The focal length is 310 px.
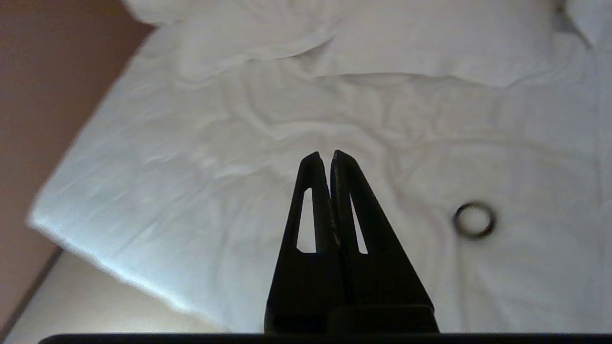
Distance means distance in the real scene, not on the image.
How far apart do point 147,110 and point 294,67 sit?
1.902 ft

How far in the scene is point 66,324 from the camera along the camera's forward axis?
1546 mm

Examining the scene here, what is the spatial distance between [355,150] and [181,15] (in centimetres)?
99.6

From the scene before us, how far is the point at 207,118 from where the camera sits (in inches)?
35.55

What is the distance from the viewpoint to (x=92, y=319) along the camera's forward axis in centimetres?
149.1

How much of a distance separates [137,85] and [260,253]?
969mm

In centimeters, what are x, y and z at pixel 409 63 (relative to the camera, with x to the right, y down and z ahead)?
(20.8, -22.6, 62.6)

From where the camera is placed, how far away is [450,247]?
0.467m

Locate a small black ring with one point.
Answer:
[473,220]

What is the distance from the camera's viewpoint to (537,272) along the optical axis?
407mm

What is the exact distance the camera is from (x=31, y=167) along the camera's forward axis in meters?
1.674

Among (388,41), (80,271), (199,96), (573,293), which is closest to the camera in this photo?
(573,293)

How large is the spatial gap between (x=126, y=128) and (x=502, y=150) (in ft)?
3.633

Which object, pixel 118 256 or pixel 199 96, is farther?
pixel 199 96

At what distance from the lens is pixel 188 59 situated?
3.379 ft

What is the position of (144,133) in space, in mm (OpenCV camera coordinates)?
(-532, -136, 1007)

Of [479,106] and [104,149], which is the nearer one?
[479,106]

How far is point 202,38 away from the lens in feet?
3.134
